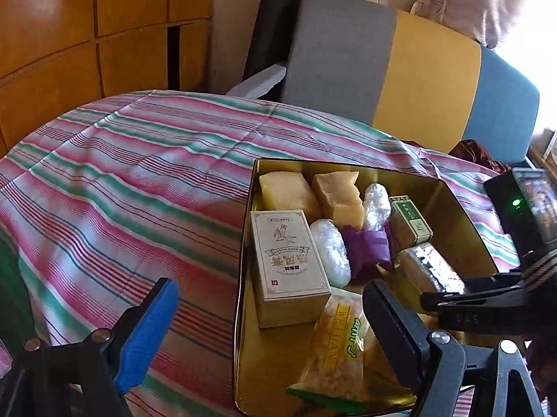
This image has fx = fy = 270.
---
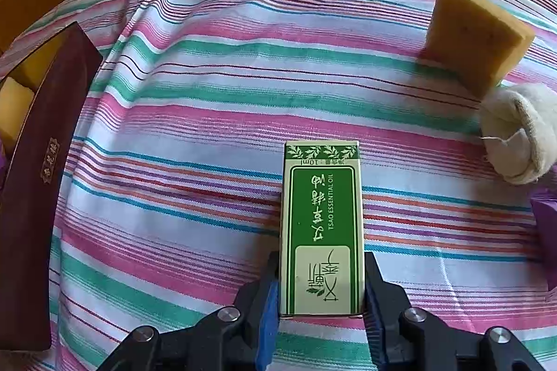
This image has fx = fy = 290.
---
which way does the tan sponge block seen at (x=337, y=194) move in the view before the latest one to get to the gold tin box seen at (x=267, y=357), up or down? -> down
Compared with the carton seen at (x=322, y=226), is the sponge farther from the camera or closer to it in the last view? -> farther
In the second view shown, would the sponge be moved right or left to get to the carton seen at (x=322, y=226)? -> left
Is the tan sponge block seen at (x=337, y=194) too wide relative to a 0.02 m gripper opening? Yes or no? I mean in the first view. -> Yes.
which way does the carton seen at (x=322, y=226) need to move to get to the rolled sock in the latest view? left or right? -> right
